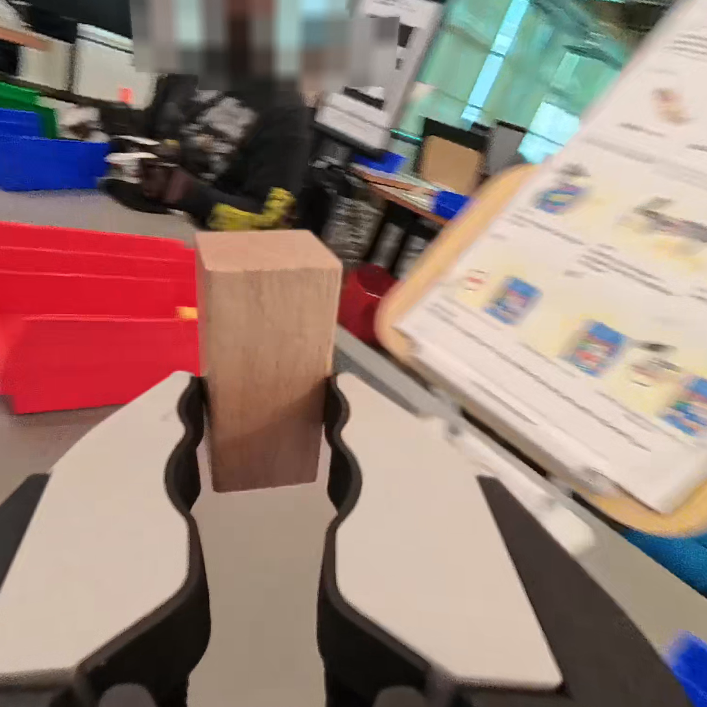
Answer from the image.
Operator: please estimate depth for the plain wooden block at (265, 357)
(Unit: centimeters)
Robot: ~11.9 cm
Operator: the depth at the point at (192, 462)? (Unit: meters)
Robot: ~0.095 m
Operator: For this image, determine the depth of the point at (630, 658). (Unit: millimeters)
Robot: ~67 mm
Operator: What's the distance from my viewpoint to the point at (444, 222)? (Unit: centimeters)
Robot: ~267.9 cm
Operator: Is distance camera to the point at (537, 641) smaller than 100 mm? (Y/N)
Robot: Y
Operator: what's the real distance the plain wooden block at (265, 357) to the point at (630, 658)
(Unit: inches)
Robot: ~3.3 in
